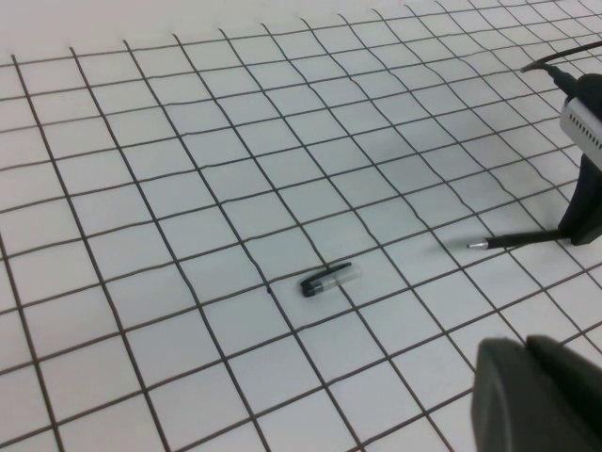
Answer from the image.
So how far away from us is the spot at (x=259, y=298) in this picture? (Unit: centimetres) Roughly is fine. 40 centimetres from the camera.
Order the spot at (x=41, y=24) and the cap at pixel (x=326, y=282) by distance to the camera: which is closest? The cap at pixel (x=326, y=282) is nearer.
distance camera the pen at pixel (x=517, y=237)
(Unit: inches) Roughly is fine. Around 19 inches.
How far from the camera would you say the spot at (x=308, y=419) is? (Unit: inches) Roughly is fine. The depth is 13 inches.
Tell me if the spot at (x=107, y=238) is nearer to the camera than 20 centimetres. no
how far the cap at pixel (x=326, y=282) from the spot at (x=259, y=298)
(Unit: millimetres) Estimated: 52 millimetres.
